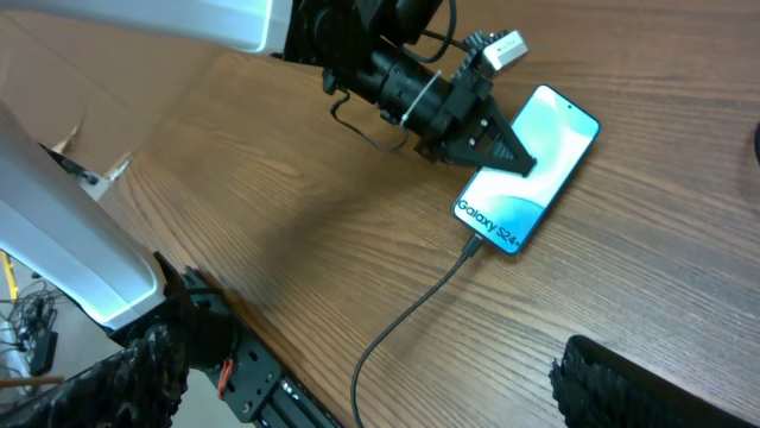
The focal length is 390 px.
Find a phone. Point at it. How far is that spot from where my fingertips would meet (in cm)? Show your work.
Where the fingertips would meet: at (375, 354), depth ≈ 9.5 cm
Phone: at (502, 203), depth ≈ 36.8 cm
Forward = object depth - fingertip depth = 36.8 - 9.5 = 27.3 cm
Right of the fingertips ≈ 12.1 cm
Down from the fingertips ≈ -4.3 cm
Distance = sqrt(forward^2 + right^2 + down^2) = sqrt(27.3^2 + 12.1^2 + (-4.3)^2) = 30.2 cm
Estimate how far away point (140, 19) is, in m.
0.222
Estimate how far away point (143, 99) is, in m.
0.807
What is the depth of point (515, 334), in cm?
35.4
